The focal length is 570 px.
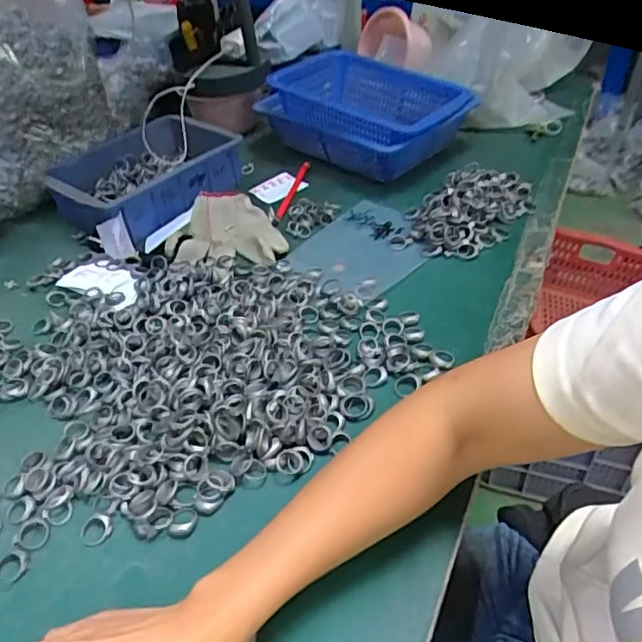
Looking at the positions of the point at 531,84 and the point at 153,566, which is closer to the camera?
the point at 153,566

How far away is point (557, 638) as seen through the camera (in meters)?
0.42

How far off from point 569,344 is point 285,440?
9.88 inches

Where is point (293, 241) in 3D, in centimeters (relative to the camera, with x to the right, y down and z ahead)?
(-3.5, -10.4, 73.8)

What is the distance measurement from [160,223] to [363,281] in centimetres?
31.9

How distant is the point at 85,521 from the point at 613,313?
0.40 meters

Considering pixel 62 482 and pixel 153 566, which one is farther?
pixel 62 482

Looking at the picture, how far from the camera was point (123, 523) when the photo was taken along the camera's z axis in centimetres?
43.9

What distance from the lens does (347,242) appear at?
723 mm

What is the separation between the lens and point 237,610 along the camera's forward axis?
0.34 meters

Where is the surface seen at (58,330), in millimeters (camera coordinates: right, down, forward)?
(-292, 10, 632)

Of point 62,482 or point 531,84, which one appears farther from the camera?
point 531,84

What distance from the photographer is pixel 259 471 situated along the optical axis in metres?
0.47

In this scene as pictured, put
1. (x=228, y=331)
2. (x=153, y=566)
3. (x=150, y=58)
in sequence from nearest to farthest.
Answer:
(x=153, y=566) → (x=228, y=331) → (x=150, y=58)

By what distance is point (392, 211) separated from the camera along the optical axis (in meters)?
0.76

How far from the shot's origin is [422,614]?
1.232 feet

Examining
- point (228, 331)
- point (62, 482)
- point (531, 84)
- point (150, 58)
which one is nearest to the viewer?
point (62, 482)

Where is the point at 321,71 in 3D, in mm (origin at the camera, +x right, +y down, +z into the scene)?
(1, -399, 909)

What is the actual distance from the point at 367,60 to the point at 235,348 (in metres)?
0.68

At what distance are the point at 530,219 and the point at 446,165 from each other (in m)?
0.17

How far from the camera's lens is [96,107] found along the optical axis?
2.900 feet

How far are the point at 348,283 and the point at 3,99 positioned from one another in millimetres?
609

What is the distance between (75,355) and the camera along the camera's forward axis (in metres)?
0.59
